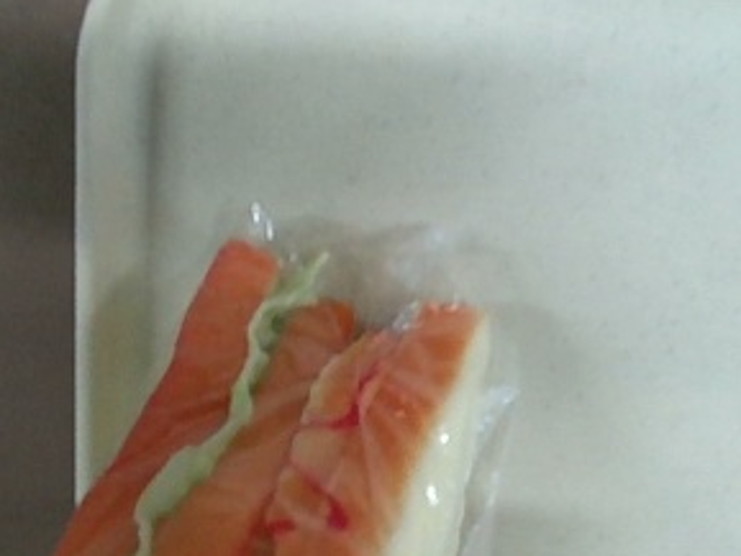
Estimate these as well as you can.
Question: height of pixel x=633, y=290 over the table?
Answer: about 0.0 centimeters

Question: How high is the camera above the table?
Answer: about 18.2 centimeters

